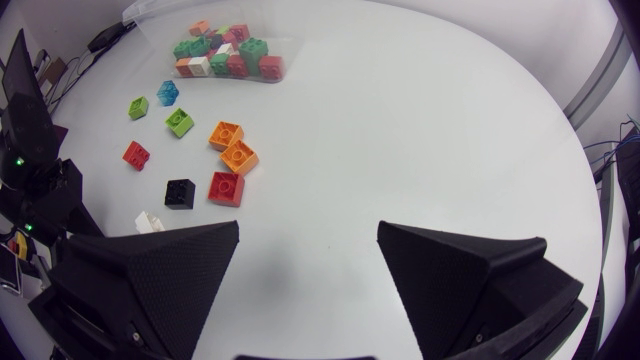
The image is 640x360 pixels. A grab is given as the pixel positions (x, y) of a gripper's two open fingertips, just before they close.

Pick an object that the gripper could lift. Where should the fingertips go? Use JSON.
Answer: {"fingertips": [[163, 143], [201, 109]]}

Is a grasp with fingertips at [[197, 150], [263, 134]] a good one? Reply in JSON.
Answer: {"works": true}

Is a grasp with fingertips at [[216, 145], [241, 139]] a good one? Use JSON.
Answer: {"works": false, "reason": "too_narrow"}

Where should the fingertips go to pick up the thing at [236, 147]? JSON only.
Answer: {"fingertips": [[217, 167], [267, 156]]}

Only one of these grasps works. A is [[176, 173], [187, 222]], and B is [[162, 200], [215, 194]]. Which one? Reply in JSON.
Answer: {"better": "A", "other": "blocked"}

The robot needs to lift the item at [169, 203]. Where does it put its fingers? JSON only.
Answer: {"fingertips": [[176, 222], [186, 172]]}

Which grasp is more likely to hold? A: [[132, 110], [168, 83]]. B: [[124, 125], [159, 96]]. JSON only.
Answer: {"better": "B", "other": "slips"}

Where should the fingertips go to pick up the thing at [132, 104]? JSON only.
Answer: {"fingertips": [[131, 128], [150, 94]]}

